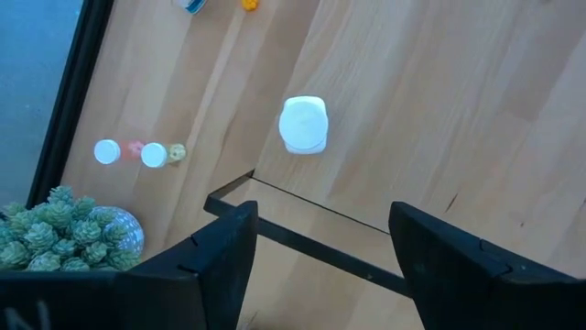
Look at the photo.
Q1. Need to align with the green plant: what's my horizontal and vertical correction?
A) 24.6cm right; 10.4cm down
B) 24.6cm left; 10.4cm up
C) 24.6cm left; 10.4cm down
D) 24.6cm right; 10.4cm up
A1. C

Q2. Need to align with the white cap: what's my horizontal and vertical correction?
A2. 0.4cm left; 0.7cm up

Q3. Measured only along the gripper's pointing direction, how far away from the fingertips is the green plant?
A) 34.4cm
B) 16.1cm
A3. B

